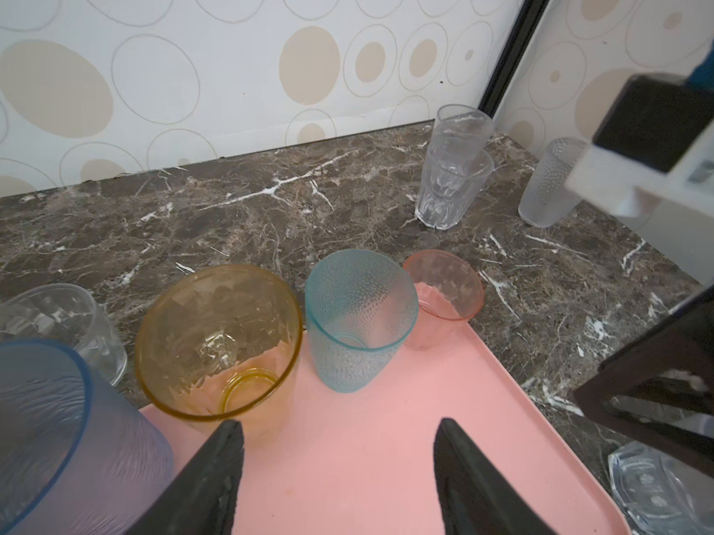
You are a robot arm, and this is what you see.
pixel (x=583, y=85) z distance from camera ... 56 centimeters
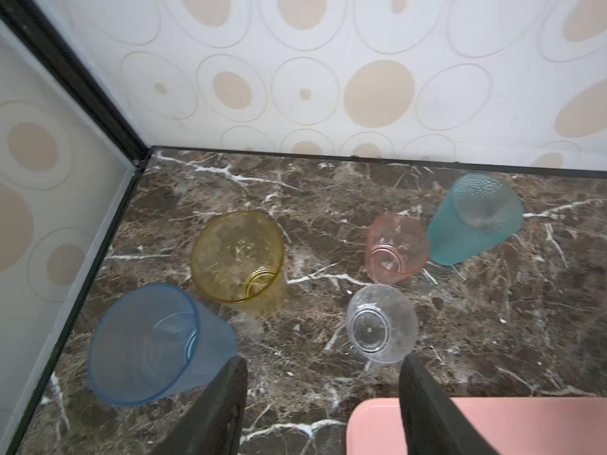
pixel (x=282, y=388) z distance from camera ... 31 centimeters
